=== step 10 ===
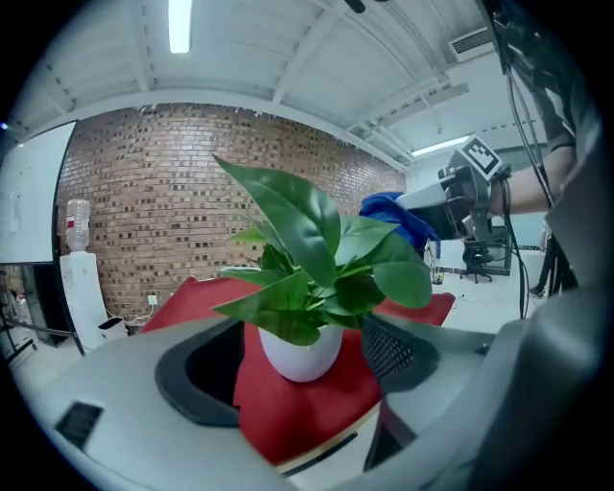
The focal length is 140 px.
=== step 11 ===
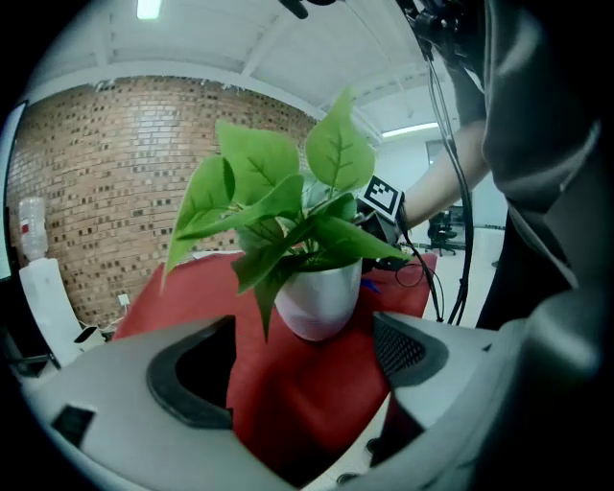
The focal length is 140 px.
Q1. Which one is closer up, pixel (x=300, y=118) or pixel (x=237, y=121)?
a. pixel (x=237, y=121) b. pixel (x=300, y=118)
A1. a.

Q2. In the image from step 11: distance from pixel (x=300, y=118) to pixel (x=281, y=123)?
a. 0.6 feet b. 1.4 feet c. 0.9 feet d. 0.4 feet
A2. b.

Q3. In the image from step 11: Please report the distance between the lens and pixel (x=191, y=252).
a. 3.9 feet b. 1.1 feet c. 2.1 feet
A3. a.

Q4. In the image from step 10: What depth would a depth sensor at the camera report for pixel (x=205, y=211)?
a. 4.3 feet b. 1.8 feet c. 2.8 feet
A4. a.

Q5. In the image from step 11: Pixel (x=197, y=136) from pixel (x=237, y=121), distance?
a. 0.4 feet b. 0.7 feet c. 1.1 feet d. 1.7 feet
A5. d.

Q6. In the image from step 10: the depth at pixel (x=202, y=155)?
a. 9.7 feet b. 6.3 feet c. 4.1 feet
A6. c.

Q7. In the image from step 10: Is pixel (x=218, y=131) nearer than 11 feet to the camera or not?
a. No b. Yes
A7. b.

